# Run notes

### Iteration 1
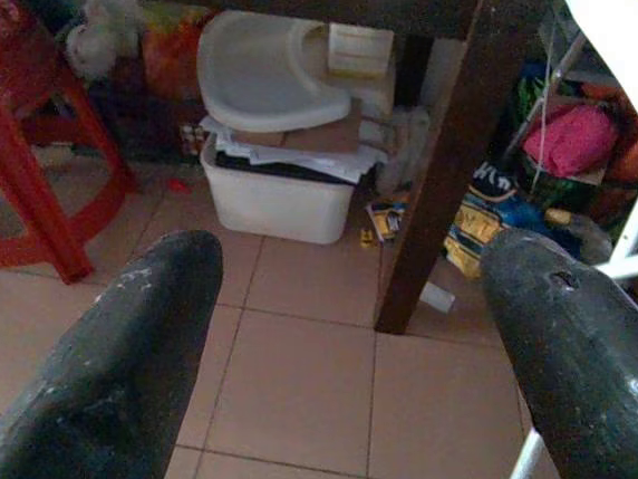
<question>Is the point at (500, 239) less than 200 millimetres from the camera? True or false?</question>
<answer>true</answer>
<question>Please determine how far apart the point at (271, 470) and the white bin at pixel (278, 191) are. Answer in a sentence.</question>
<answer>The 3D distance between the point at (271, 470) and the white bin at pixel (278, 191) comes to 489 millimetres.</answer>
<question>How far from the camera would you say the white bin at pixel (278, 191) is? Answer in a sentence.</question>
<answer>From the lens, the white bin at pixel (278, 191) is about 886 millimetres away.</answer>

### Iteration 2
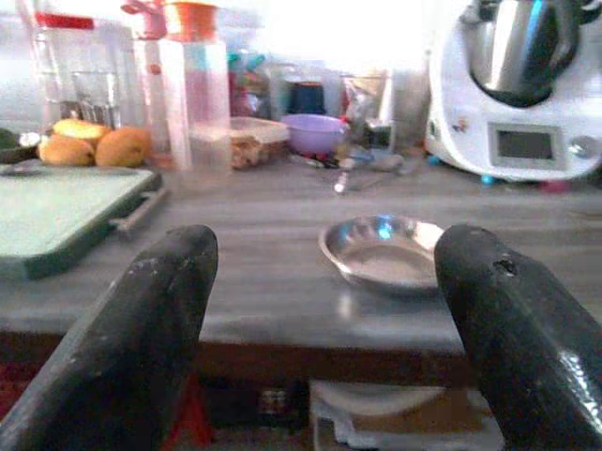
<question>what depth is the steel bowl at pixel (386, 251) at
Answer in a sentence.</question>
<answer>The steel bowl at pixel (386, 251) lies at roughly 370 millimetres from the camera.</answer>
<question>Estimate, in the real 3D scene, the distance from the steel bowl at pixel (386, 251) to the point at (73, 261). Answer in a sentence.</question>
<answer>The distance separating the steel bowl at pixel (386, 251) and the point at (73, 261) is roughly 296 millimetres.</answer>
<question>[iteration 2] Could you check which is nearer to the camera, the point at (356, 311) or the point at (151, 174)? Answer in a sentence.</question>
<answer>The point at (356, 311) and the point at (151, 174) differ in depth, and the closer of them is the point at (356, 311).</answer>
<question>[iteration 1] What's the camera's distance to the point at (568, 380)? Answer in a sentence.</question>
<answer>From where the picture was taken, the point at (568, 380) is about 66 millimetres away.</answer>

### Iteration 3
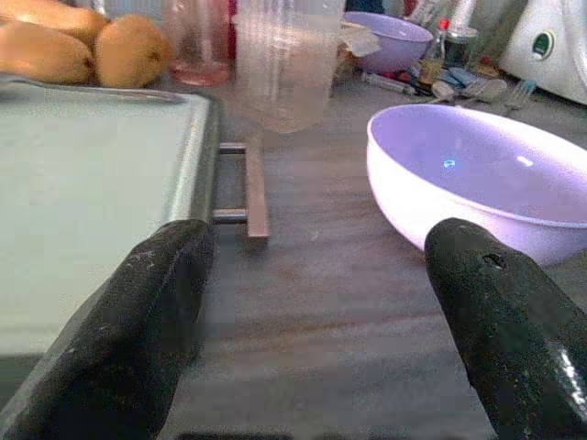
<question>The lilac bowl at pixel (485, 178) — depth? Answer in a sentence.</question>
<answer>Measured from the camera, the lilac bowl at pixel (485, 178) is 255 millimetres away.</answer>
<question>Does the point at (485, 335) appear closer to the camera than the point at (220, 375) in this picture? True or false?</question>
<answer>true</answer>
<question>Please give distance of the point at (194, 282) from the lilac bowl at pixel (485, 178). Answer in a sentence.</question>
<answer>The vector from the point at (194, 282) to the lilac bowl at pixel (485, 178) has a length of 232 millimetres.</answer>

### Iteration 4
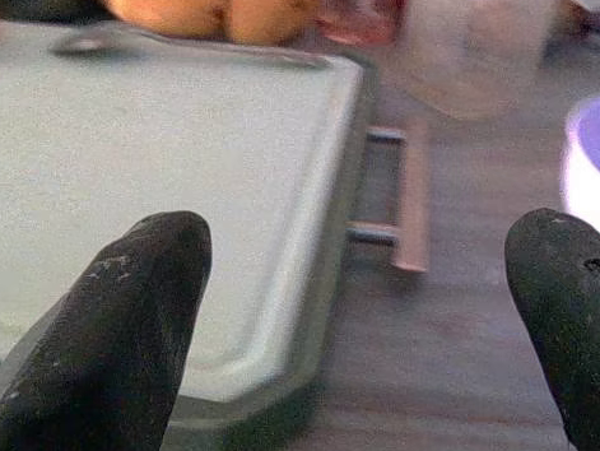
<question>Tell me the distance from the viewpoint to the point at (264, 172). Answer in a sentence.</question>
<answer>From the lens, the point at (264, 172) is about 226 millimetres away.</answer>

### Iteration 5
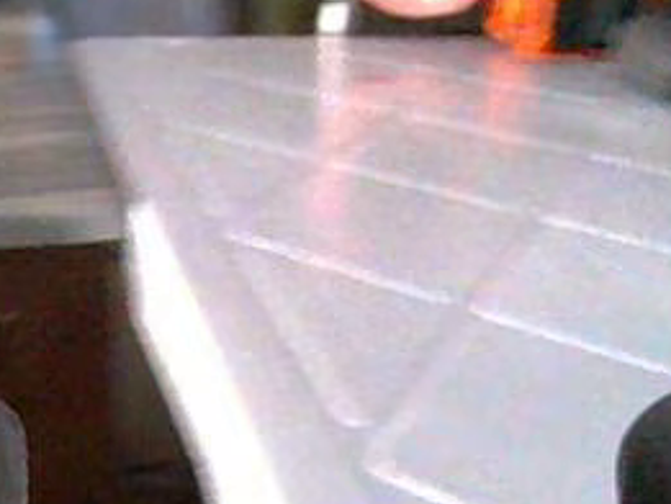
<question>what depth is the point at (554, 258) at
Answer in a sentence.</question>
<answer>The point at (554, 258) lies at roughly 399 millimetres from the camera.</answer>
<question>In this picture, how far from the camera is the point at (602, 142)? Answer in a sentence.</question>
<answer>Looking through the camera, the point at (602, 142) is about 560 millimetres away.</answer>
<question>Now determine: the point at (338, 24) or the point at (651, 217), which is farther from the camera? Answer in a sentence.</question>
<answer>Between the point at (338, 24) and the point at (651, 217), the object deeper in the scene is the point at (338, 24).</answer>
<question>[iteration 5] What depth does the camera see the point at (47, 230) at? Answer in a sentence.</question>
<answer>Seen from the camera, the point at (47, 230) lies at a depth of 419 millimetres.</answer>
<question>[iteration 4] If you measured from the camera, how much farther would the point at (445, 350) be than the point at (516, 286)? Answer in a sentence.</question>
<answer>From the viewpoint, the point at (445, 350) is farther than the point at (516, 286) by approximately 81 millimetres.</answer>
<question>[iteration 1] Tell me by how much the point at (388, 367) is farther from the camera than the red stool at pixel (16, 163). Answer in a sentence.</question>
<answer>The front-to-back separation from the red stool at pixel (16, 163) back to the point at (388, 367) is 120 millimetres.</answer>
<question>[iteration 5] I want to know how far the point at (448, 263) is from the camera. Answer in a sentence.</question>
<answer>The distance from the camera to the point at (448, 263) is 389 millimetres.</answer>
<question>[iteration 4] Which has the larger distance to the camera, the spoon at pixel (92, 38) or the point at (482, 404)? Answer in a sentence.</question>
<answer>Of the spoon at pixel (92, 38) and the point at (482, 404), the camera is farther from the spoon at pixel (92, 38).</answer>
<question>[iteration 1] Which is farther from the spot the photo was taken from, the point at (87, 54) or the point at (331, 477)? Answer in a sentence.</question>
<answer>Of the point at (87, 54) and the point at (331, 477), the one with the larger depth is the point at (87, 54).</answer>
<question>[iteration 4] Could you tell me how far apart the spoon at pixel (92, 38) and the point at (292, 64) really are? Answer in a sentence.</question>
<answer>The Euclidean distance from the spoon at pixel (92, 38) to the point at (292, 64) measures 131 millimetres.</answer>
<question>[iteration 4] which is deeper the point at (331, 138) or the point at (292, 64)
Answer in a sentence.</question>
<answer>Comparing the point at (331, 138) with the point at (292, 64), the object at greater depth is the point at (292, 64).</answer>
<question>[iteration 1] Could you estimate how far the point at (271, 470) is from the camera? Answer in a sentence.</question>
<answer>The point at (271, 470) lies at roughly 735 millimetres from the camera.</answer>
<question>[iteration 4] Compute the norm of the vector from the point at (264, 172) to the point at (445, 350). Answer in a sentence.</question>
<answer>The estimated distance from the point at (445, 350) to the point at (264, 172) is 106 millimetres.</answer>
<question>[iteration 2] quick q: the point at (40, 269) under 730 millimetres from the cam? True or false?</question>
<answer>true</answer>
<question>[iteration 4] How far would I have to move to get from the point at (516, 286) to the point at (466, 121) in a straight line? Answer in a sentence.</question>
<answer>The vector from the point at (516, 286) to the point at (466, 121) has a length of 239 millimetres.</answer>
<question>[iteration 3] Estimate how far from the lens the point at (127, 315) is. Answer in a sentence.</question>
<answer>The camera sees the point at (127, 315) at a depth of 61 millimetres.</answer>
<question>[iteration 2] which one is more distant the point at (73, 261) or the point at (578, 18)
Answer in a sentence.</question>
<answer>Of the point at (73, 261) and the point at (578, 18), the one farther from the camera is the point at (578, 18).</answer>
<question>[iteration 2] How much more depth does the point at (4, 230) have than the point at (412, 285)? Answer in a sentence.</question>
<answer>Relative to the camera, the point at (4, 230) is deeper than the point at (412, 285) by 71 millimetres.</answer>
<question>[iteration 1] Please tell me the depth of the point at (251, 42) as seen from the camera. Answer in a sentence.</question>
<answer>The camera sees the point at (251, 42) at a depth of 1005 millimetres.</answer>
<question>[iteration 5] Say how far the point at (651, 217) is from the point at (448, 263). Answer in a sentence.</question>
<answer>The real-world distance between the point at (651, 217) and the point at (448, 263) is approximately 111 millimetres.</answer>
